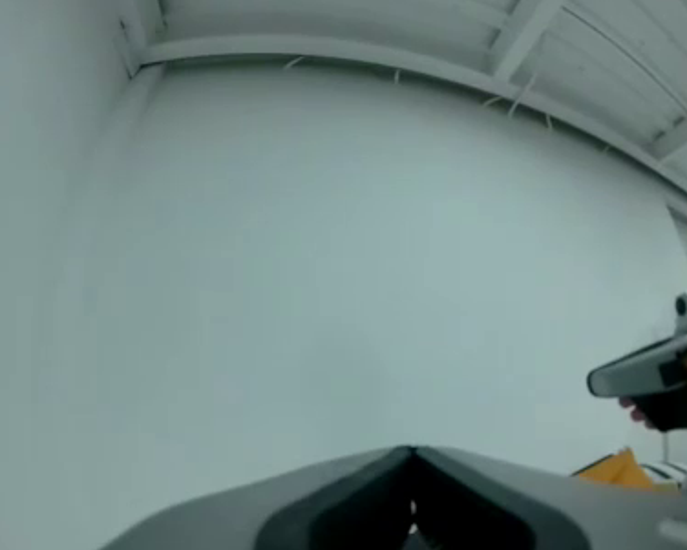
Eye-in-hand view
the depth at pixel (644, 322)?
1186 millimetres
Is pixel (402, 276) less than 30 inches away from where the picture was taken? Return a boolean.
false
